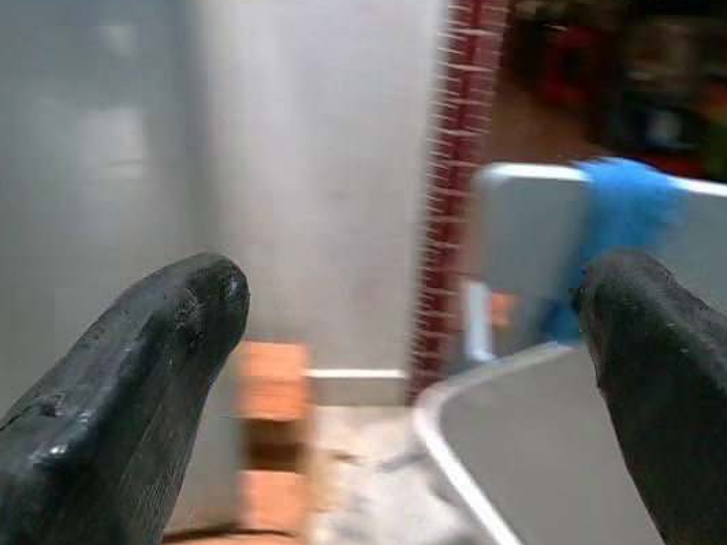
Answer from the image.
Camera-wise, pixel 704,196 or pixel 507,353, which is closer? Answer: pixel 704,196
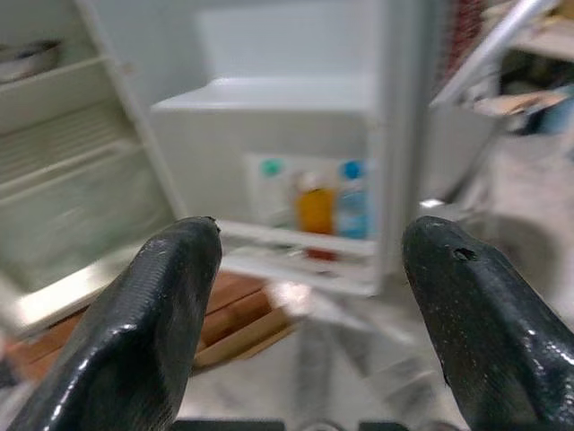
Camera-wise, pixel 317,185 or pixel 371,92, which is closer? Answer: pixel 371,92
